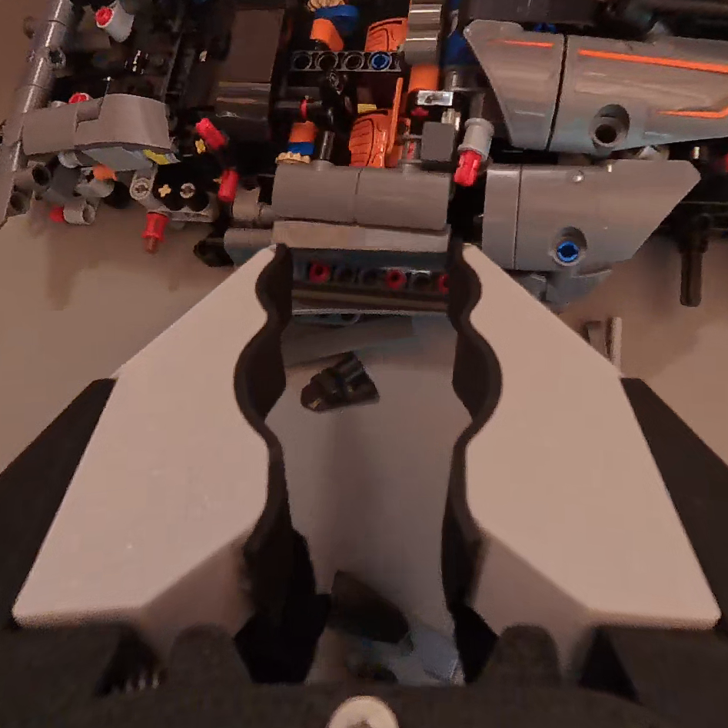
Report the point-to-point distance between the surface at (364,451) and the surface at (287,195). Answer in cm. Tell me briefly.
About 7.8 cm.
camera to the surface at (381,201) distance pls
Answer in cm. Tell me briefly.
About 14.8 cm from the camera.
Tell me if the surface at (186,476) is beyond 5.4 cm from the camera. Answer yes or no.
Yes
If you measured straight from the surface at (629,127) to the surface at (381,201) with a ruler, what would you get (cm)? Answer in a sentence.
I get 5.8 cm.
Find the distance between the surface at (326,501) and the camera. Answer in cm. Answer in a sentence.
The camera is 18.6 cm from the surface at (326,501).
